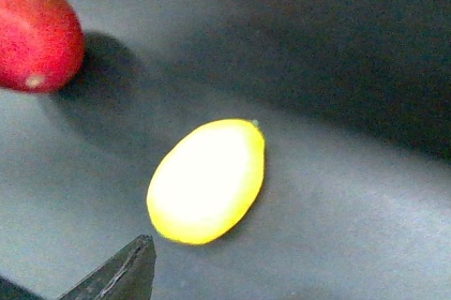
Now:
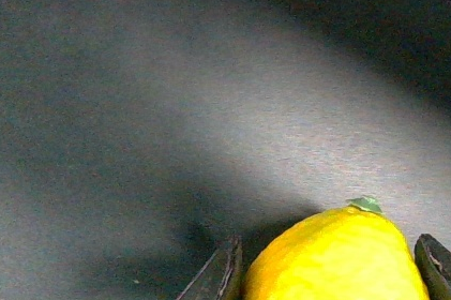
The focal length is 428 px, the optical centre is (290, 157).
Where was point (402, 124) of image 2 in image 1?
[294, 140]
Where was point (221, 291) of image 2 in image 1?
on the gripper
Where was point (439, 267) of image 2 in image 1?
on the gripper
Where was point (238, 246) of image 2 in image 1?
on the gripper
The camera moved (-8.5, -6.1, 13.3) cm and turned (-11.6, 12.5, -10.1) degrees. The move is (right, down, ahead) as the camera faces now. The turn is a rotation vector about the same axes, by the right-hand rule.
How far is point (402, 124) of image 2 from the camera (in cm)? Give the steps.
In image 1: (294, 140)
Lens distortion: small
Corrected for the turn = (294, 140) rotated by (11.6, -12.5, 10.1) degrees = (209, 43)
Parallax in x = 209 − 402 = -193 px
Pixels from centre = 209 − 290 = -81 px
Depth = (focal length × move right − pixels from centre × move ahead) / parallax = (428 × (-8.5) − (-81) × 13.3) / (-193) = (-3638 − (-1077.3)) / (-193) = -2560.7 / (-193) = 13.3 cm
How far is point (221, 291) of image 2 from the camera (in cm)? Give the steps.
In image 1: it moves with the camera, so can't triangulate
Depth by eye ≈ 7.8 cm
